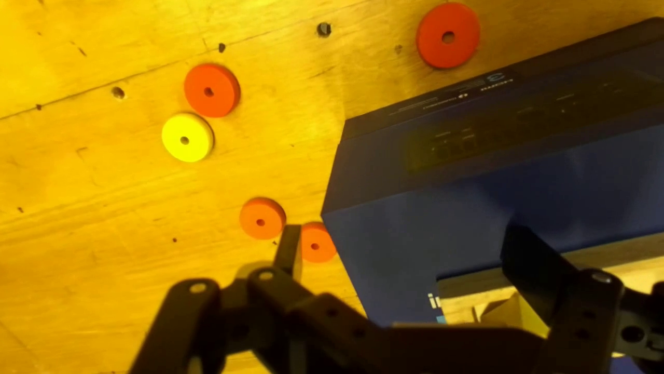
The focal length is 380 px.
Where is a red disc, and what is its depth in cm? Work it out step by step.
Position in the image: (448, 30)
Edge pixels: (417, 35), (479, 35)
Size in pixels = 479 − 417 = 62 px
True size ≈ 3.7 cm
Distance = focal length × true size ÷ size in pixels = 380 × 3.7 ÷ 62 = 22.7 cm
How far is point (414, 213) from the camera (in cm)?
16.1
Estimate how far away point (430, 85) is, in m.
0.253
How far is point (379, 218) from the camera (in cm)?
16.4
